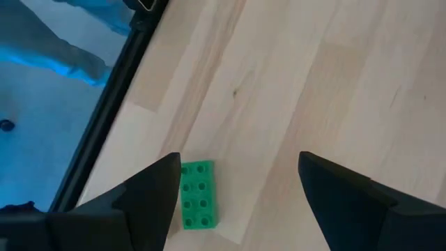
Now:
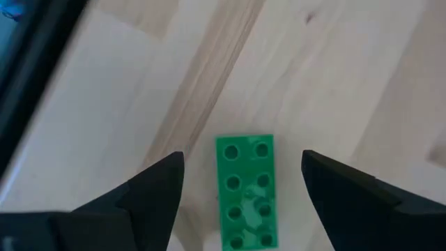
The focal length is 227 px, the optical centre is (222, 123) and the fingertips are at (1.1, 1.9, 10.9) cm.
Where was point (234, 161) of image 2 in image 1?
[186, 175]
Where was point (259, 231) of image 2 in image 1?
[200, 215]
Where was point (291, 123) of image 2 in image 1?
[228, 153]
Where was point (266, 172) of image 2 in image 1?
[203, 181]
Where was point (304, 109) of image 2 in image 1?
[235, 144]
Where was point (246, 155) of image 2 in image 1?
[191, 172]
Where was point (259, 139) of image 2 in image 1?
[200, 163]
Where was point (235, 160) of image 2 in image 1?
[186, 174]
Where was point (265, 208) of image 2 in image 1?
[203, 202]
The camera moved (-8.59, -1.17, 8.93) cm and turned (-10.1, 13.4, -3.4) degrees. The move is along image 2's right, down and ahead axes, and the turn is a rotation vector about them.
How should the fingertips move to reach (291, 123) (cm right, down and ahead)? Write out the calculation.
Same point in image 1: (228, 153)
Lens distortion: small
Corrected for the turn = (228, 153) rotated by (10.1, -13.4, 3.4) degrees = (174, 112)
Parallax in x = 174 − 291 = -117 px
Pixels from centre = 174 − 222 = -48 px
Depth = (focal length × move right − pixels from centre × move ahead) / parallax = (227 × (-8.59) − (-48) × 8.93) / (-117) = (-1949.93 − (-428.64)) / (-117) = -1521.29 / (-117) = 13.0 cm
Right of the camera = (x − centre x) × depth / focal length = (291 − 222) × 13.0 / 227 = 4.0 cm
Down from the camera = (y − centre y) × depth / focal length = (123 − 123) × 13.0 / 227 = 0.0 cm
From the fingertips = (right, down, depth) − fingertips = (4.0, 0.0, 13.0) − (1.1, 1.9, 10.9) = (2.9, -1.9, 2.1) cm
Between the fingers? no
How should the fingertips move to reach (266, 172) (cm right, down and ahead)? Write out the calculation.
Same point in image 1: (203, 181)
Lens distortion: small
Corrected for the turn = (203, 181) rotated by (10.1, -13.4, 3.4) degrees = (146, 139)
Parallax in x = 146 − 266 = -120 px
Pixels from centre = 146 − 222 = -76 px
Depth = (focal length × move right − pixels from centre × move ahead) / parallax = (227 × (-8.59) − (-76) × 8.93) / (-120) = (-1949.93 − (-678.68)) / (-120) = -1271.25 / (-120) = 10.6 cm
Right of the camera = (x − centre x) × depth / focal length = (266 − 222) × 10.6 / 227 = 2.1 cm
Down from the camera = (y − centre y) × depth / focal length = (172 − 123) × 10.6 / 227 = 2.3 cm
From the fingertips = (right, down, depth) − fingertips = (2.1, 2.3, 10.6) − (1.1, 1.9, 10.9) = (1.0, 0.4, -0.3) cm
Between the fingers? yes
